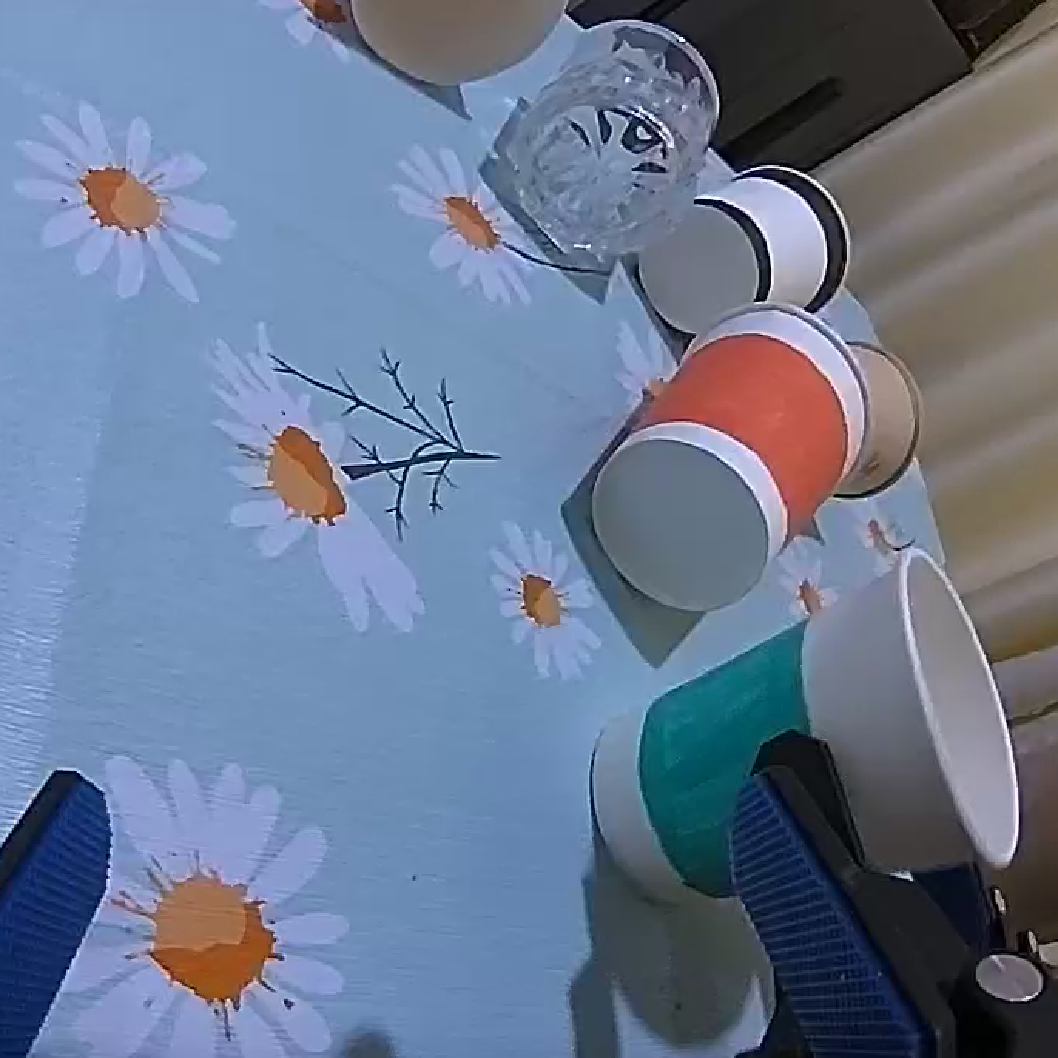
Query: If the camera may only move in a straight line, which of the black-and-white cup at x=768, y=239 or the orange-banded cup at x=733, y=455 is the shorter trip to bump? Answer in JSON.
Result: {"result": "the orange-banded cup"}
Query: If the black-and-white cup at x=768, y=239 were pushed to the right in the image, would it end up nearer the photo's centre? Answer in JSON.
Result: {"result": "no"}
Query: To slide the black-and-white cup at x=768, y=239 to the nearest side edge of the photo, which way should it move, right or left? Answer in JSON.
Result: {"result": "right"}
Query: With y measured downward from the top of the image, whose center has the lower y number, the black-and-white cup at x=768, y=239 or the orange-banded cup at x=733, y=455? Answer in JSON.
Result: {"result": "the black-and-white cup"}
